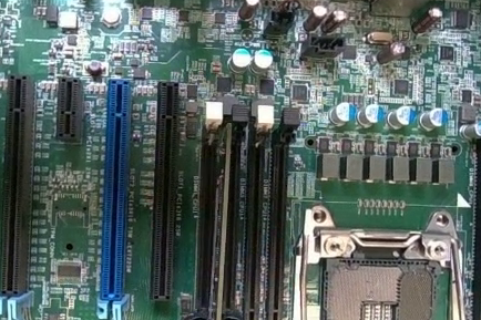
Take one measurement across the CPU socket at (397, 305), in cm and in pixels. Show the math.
Physical span ≈ 7.8 cm
Endpoints: (292, 298), (465, 311)
Span in pixels = √((465 - 292)² + (311 - 298)²) = 173 px
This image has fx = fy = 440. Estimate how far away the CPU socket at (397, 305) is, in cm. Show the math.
Depth = focal length × physical span / span in pixels = 440 × 7.8 / 173 = 19.8 cm
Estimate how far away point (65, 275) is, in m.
0.186
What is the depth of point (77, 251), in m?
0.186
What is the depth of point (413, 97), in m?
0.193
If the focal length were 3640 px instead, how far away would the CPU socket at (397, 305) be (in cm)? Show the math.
Depth = focal length × physical span / span in pixels = 3640 × 7.8 / 173 = 164.1 cm
